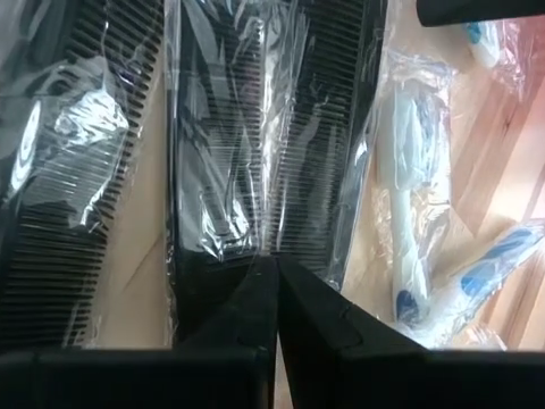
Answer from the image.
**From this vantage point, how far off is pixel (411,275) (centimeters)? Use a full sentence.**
The range from the camera to pixel (411,275) is 13.9 cm.

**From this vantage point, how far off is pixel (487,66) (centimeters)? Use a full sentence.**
The range from the camera to pixel (487,66) is 16.4 cm.

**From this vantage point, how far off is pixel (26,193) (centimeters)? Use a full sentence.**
The range from the camera to pixel (26,193) is 6.9 cm.

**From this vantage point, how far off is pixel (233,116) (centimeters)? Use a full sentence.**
The range from the camera to pixel (233,116) is 9.6 cm.

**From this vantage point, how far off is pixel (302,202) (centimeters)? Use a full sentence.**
The range from the camera to pixel (302,202) is 11.1 cm.

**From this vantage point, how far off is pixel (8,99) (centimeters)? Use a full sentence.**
The range from the camera to pixel (8,99) is 6.5 cm.

